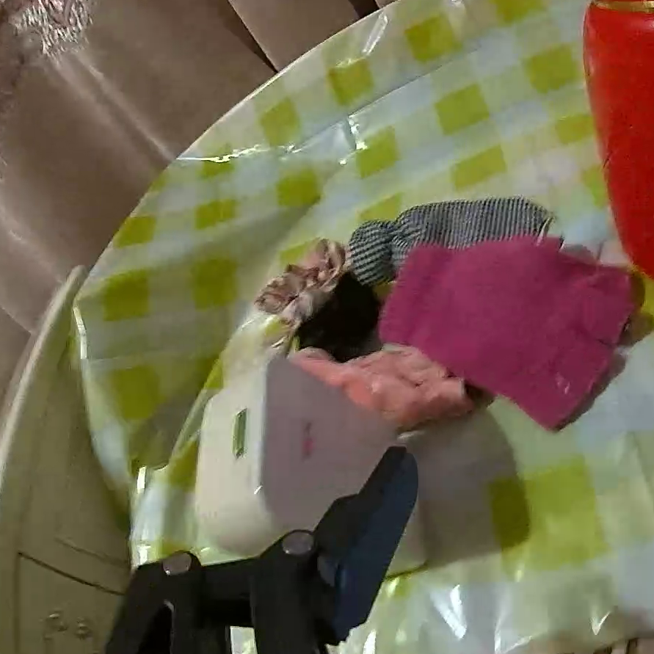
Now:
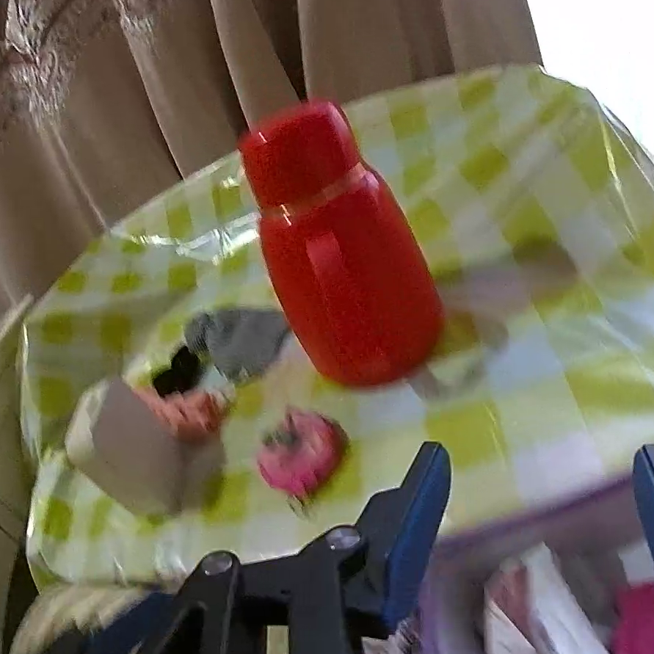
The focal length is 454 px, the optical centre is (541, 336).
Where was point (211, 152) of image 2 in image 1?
[322, 27]
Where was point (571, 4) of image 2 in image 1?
out of view
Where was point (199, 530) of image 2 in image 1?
[498, 580]
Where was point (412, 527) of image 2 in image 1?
on the gripper
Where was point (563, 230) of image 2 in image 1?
out of view
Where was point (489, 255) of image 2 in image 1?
out of view
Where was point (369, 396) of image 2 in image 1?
out of view
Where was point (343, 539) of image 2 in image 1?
on the gripper
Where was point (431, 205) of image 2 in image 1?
out of view
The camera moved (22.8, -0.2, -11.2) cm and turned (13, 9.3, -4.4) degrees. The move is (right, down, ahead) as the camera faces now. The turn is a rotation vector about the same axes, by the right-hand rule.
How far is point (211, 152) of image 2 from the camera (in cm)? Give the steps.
Match in image 1: (322, 27)
Lens distortion: too large to triangulate
Estimated depth ≈ 56.4 cm
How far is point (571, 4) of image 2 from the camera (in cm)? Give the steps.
Match in image 1: out of view, so can't triangulate
Estimated depth ≈ 62.6 cm
